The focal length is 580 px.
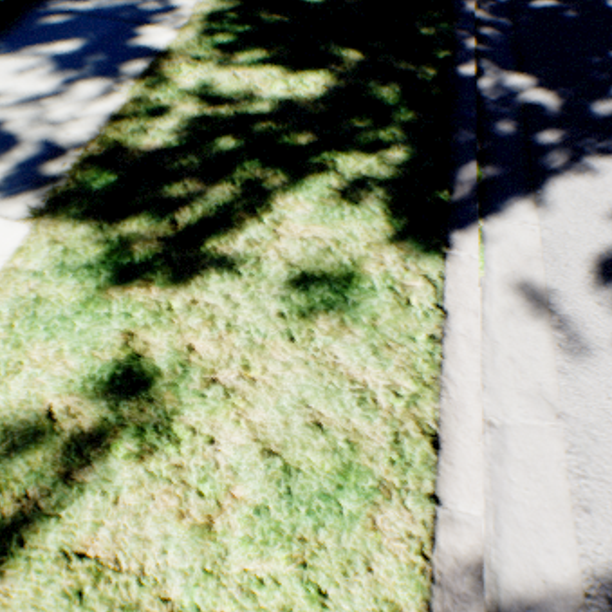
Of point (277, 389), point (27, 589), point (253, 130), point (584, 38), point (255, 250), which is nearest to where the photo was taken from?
point (27, 589)

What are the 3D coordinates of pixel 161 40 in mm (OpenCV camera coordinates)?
(-1023, -1833, 4082)

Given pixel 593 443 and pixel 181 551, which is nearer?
pixel 181 551

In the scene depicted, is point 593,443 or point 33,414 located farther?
point 593,443

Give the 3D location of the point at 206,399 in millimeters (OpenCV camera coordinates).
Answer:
(-379, 358, 2127)

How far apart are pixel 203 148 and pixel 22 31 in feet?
6.15

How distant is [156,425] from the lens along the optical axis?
6.65ft

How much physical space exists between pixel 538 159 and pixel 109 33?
2995 millimetres

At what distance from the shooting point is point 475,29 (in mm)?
5003

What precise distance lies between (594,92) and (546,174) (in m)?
1.23

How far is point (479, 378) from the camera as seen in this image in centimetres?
236

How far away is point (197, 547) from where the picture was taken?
1750 mm

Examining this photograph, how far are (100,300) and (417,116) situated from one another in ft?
7.65

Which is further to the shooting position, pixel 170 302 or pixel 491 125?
pixel 491 125

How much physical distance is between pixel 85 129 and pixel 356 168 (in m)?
1.54

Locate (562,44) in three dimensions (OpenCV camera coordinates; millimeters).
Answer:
(2007, -2058, 4953)

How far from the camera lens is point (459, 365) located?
2394 mm

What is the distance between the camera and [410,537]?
6.14 feet

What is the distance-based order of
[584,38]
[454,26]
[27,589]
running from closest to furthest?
[27,589] → [454,26] → [584,38]

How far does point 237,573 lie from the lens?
1.72 metres

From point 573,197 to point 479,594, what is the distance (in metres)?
2.49

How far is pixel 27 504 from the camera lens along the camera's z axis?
1766mm

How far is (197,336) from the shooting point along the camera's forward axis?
7.63 ft
